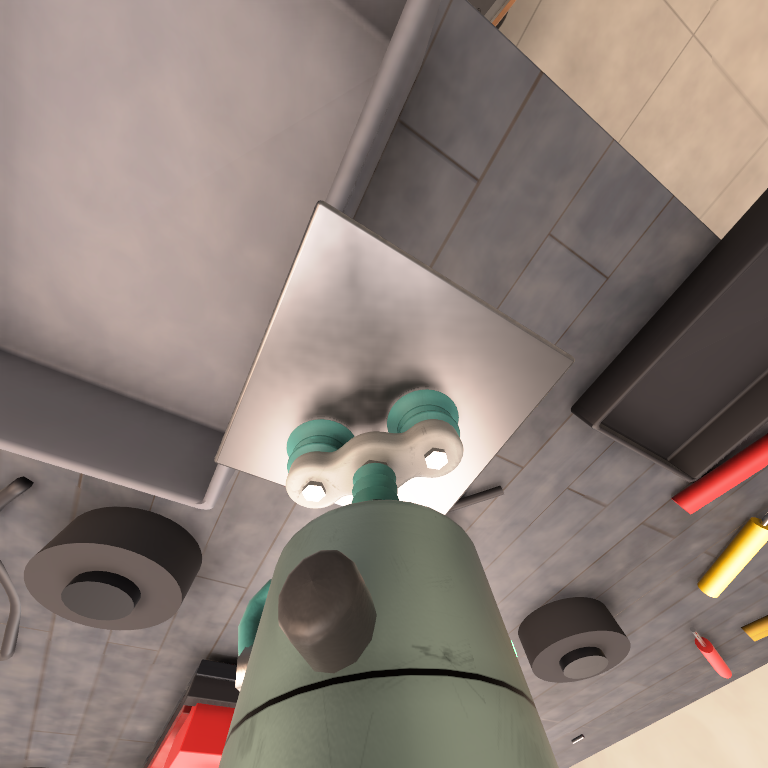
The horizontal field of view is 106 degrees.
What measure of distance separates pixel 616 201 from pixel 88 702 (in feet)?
3.71

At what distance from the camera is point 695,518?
439 mm

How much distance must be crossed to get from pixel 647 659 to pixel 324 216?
102.5 cm

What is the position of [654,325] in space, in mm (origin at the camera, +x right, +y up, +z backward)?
(276, 60, -293)

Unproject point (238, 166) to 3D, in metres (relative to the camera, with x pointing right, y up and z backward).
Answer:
(-0.112, 0.168, -0.222)

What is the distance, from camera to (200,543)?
0.40 metres

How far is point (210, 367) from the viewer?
28.6 centimetres

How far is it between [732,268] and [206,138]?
0.45 metres

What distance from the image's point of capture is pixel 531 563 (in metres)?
0.46

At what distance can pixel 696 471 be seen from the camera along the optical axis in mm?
349

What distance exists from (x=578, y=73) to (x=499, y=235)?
3.213 feet

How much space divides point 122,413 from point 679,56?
148.5 cm

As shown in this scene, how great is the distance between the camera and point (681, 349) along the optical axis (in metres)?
0.31

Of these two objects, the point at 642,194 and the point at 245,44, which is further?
the point at 642,194

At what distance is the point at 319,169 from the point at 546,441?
37.5 centimetres

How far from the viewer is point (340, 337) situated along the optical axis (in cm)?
11.2

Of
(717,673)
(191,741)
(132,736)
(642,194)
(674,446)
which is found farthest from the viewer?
(717,673)

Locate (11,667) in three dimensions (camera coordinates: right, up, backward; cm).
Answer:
(-63.1, -48.0, -48.7)

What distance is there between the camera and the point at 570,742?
2.619 ft

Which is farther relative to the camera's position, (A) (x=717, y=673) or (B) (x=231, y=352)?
(A) (x=717, y=673)

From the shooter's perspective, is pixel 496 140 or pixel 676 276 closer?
pixel 496 140

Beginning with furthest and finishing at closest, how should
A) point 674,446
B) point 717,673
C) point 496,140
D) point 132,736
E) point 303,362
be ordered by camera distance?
point 717,673 → point 132,736 → point 674,446 → point 496,140 → point 303,362

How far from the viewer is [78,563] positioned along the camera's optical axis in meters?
0.33
